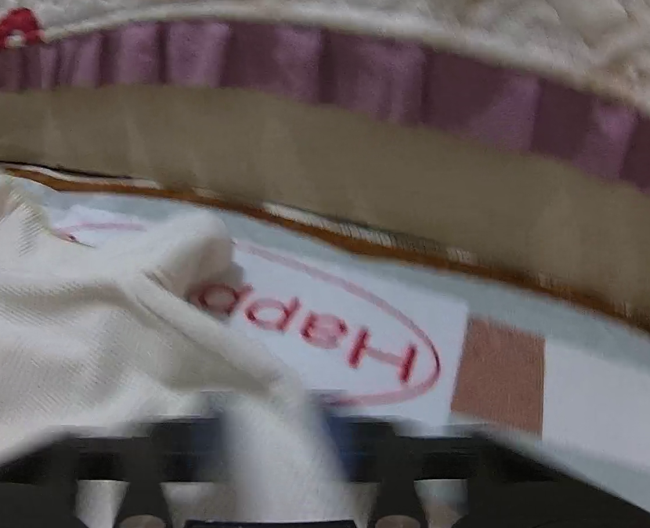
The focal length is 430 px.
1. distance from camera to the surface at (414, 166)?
around 10 in
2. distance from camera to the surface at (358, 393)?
around 7 in
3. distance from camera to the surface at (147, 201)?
around 12 in
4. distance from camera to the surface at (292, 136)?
around 11 in
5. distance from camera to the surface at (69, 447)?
around 3 in
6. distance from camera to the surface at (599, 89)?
around 7 in
